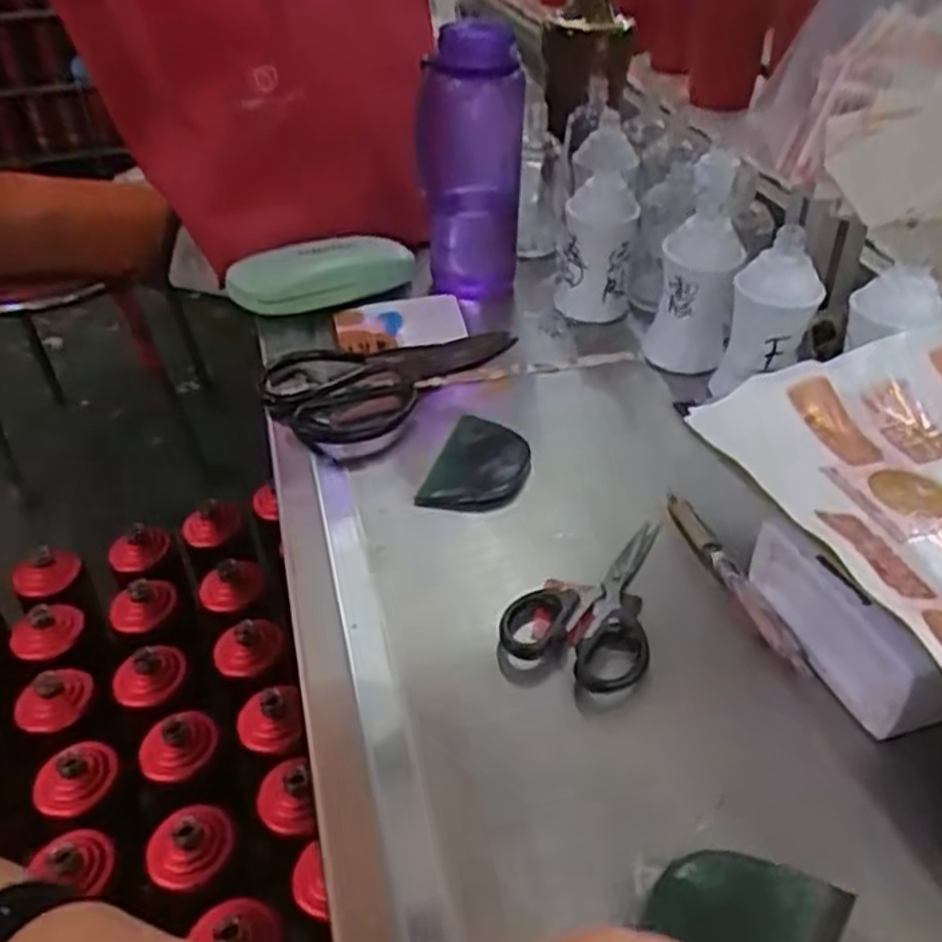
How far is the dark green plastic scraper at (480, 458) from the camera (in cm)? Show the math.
Edge pixels: (502, 424), (453, 511)
Physical size across the view ≈ 6.2 cm
Size in pixels = √((502 − 453)² + (511 − 424)²) = 100 px
Focal length ≈ 870 px
Distance from the camera = focal length × physical size / size in pixels = 870 × 6.2 / 100 = 53.9 cm
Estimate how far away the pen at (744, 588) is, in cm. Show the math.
Edge pixels: (667, 496), (809, 676)
Physical size across the view ≈ 12.2 cm
Size in pixels = √((809 − 667)² + (676 − 496)²) = 229 px
Distance from the camera = focal length × physical size / size in pixels = 870 × 12.2 / 229 = 46.3 cm
